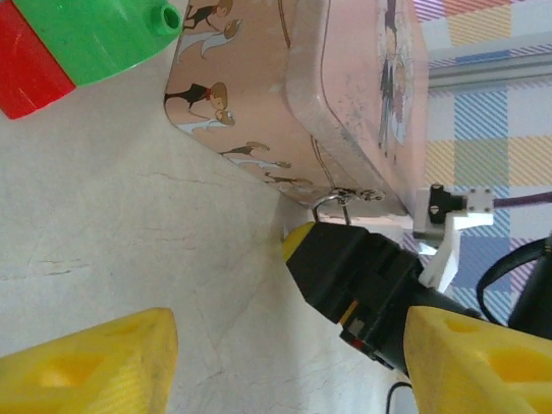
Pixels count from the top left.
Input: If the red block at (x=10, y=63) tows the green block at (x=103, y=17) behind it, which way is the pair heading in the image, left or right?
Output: Left
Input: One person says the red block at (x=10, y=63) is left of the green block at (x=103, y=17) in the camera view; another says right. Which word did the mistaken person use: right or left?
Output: Right
